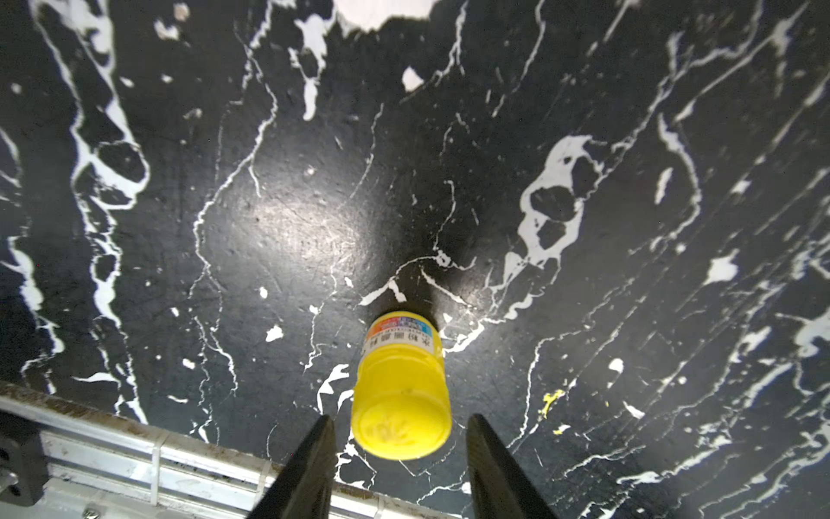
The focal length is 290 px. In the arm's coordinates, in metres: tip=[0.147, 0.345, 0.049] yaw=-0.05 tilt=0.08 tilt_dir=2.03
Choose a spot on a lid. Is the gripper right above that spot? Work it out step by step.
Lid: at (401, 426)
Where the gripper would land: (404, 429)
Error right in the picture ≈ -0.001 m
Error up in the picture ≈ 0.005 m
Picture right, in the arm's axes = (cos(yaw), sin(yaw)) = (cos(-0.05), sin(-0.05)) = (0.999, -0.050)
Picture up, in the arm's axes = (-sin(yaw), cos(yaw)) = (0.050, 0.999)
Move = error right × picture right + error up × picture up = -0.001 × (0.999, -0.050) + 0.005 × (0.050, 0.999) = (-0.001, 0.005) m
Goal = tip + move = (0.147, 0.345) + (-0.001, 0.005) = (0.146, 0.350) m
Length of the move = √((-0.001)² + 0.005²) = 0.005 m
Lined up (within 0.02 m)? 0.005 < 0.02, so yes
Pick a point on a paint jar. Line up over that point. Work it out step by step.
Paint jar: at (401, 348)
Where the gripper would land: (404, 429)
Error right in the picture ≈ -0.002 m
Error up in the picture ≈ 0.020 m
Picture right, in the arm's axes = (cos(yaw), sin(yaw)) = (cos(-0.05), sin(-0.05)) = (0.999, -0.050)
Picture up, in the arm's axes = (-sin(yaw), cos(yaw)) = (0.050, 0.999)
Move = error right × picture right + error up × picture up = -0.002 × (0.999, -0.050) + 0.020 × (0.050, 0.999) = (-0.001, 0.020) m
Goal = tip + move = (0.147, 0.345) + (-0.001, 0.020) = (0.146, 0.365) m
Length of the move = √((-0.001)² + 0.020²) = 0.02002 m
Lined up before the move (within 0.02 m)? 0.02002 ≥ 0.02, so no
